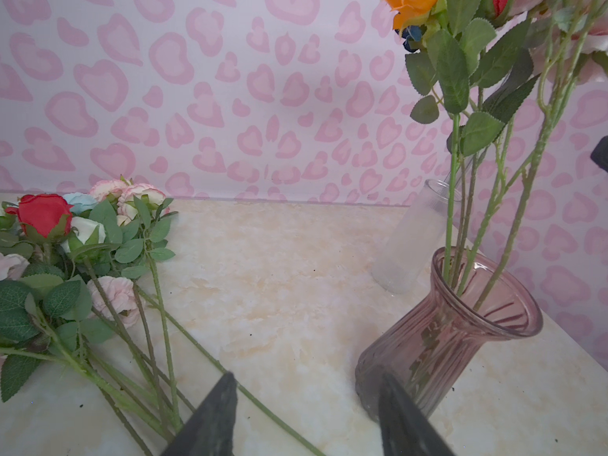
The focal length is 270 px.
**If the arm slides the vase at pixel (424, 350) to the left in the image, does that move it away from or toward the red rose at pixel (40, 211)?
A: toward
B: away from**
A

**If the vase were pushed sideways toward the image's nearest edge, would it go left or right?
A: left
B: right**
B

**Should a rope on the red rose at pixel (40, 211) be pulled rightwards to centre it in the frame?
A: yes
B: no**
A

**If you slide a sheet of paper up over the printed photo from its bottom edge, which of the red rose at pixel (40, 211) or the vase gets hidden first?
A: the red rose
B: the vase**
B

